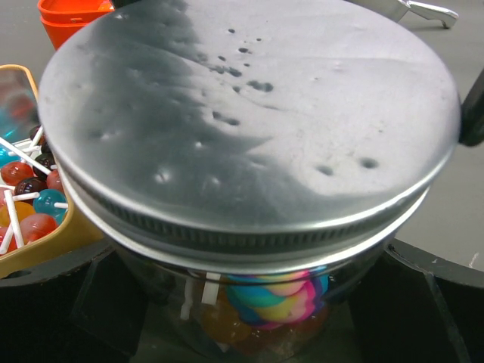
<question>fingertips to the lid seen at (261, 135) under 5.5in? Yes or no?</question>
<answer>yes</answer>
